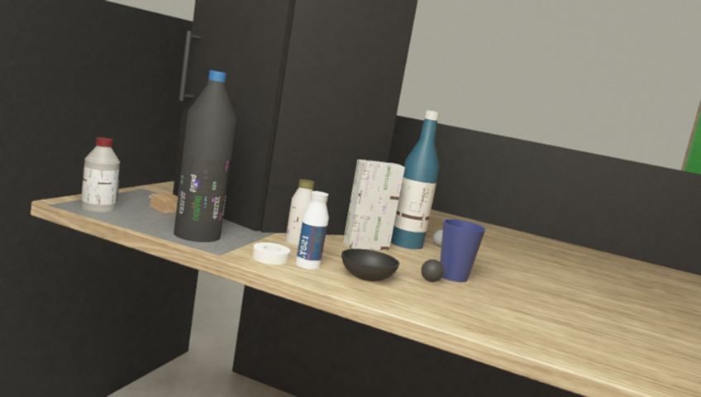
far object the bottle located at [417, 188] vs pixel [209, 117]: bottle located at [417, 188]
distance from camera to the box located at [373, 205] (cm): 127
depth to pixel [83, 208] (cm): 122
